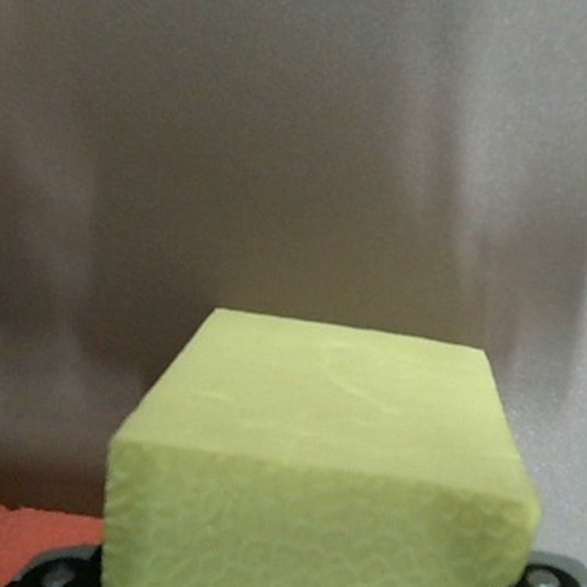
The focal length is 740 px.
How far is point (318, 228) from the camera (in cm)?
15.5
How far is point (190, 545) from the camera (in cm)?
10.2
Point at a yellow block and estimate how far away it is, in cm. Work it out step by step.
Pixel: (326, 511)
Endpoints: (106, 506), (538, 506)
Span in pixels = 538 - 106 = 432 px
Physical span: about 6.0 cm
Depth = focal length * physical span / span in pixels = 740 * 6.0 / 432 = 10.3 cm
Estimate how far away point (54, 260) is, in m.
0.16
